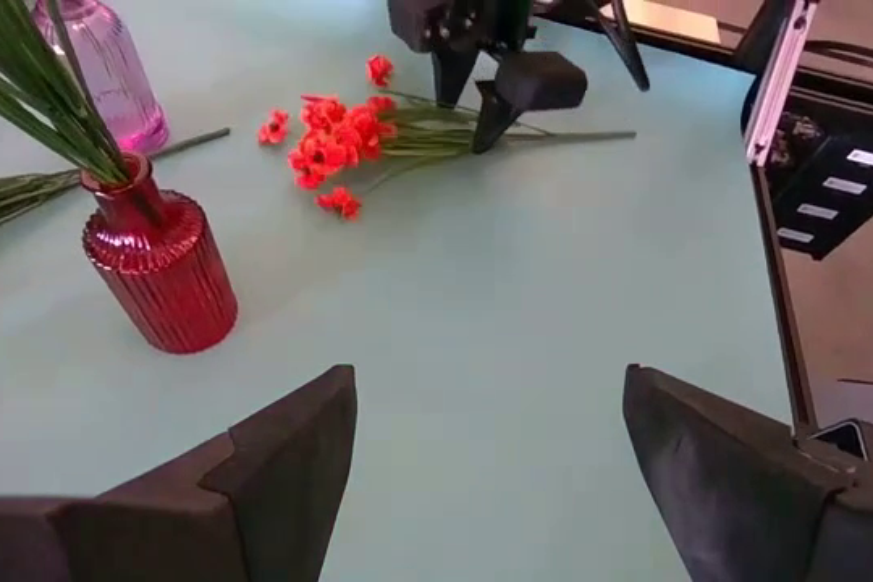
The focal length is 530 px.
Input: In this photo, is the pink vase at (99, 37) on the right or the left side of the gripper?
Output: left
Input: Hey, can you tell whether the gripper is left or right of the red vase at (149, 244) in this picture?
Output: right
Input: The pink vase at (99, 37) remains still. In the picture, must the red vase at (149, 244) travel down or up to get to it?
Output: up
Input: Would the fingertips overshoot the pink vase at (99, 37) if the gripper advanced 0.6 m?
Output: Yes.
